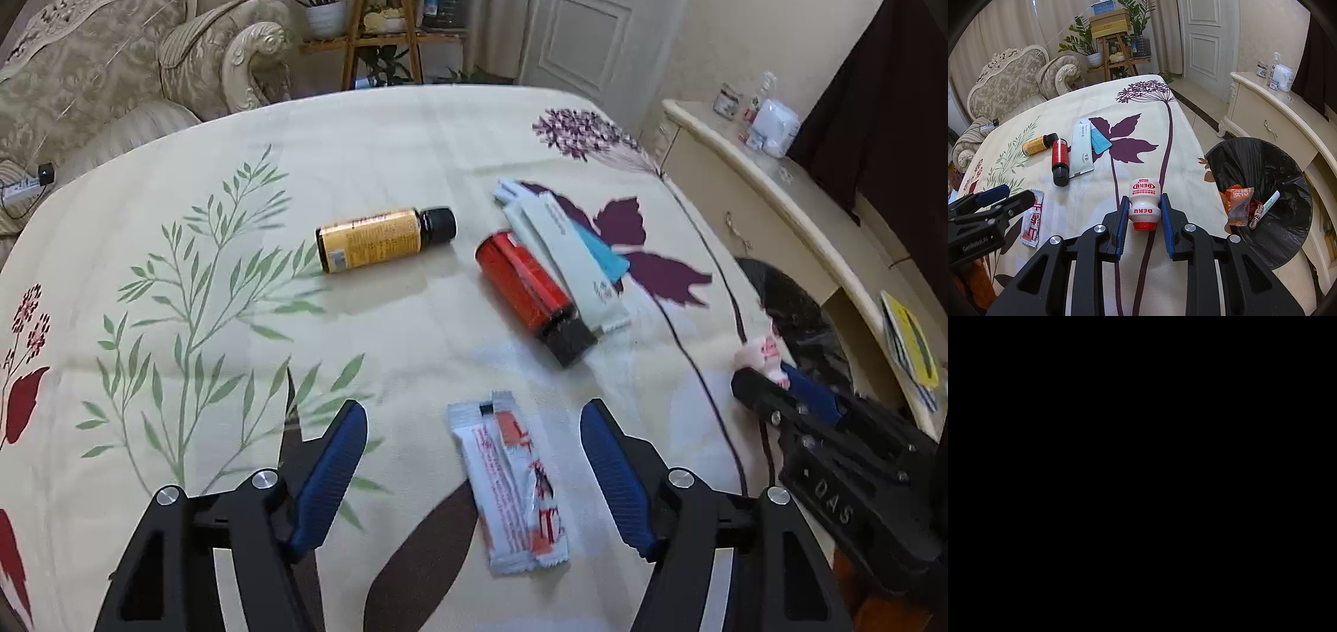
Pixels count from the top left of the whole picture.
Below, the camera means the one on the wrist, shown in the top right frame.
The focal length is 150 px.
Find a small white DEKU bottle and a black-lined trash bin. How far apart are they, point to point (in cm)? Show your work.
Small white DEKU bottle: at (1144, 204), depth ≈ 10.4 cm
Black-lined trash bin: at (1262, 175), depth ≈ 27.6 cm
Offset in the image plane ≈ 28.3 cm
Depth offset = 27.6 - 10.4 = 17.2 cm
Distance = √(offset in the image plane² + depth offset²) = √(28.3² + 17.2²) = 33.1 cm
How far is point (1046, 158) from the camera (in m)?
0.199
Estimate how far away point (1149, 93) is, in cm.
26.7
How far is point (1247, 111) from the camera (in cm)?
69.8
